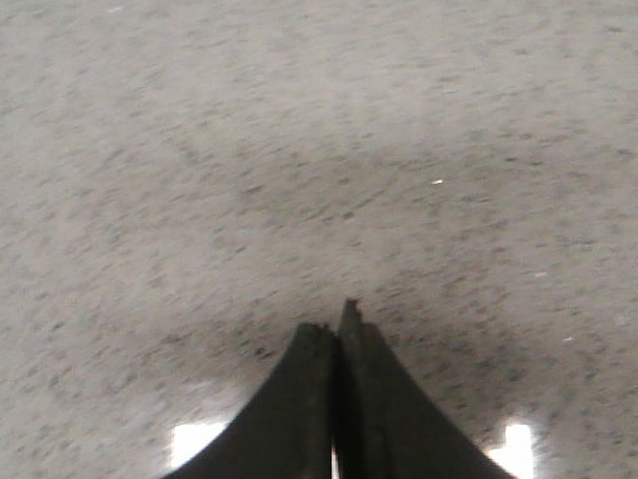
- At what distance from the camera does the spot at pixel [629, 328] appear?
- 8.6 inches
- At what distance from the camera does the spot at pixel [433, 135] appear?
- 9.3 inches
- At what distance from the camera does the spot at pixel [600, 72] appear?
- 9.2 inches
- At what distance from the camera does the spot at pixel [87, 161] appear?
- 9.8 inches
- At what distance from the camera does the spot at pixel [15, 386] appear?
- 9.3 inches
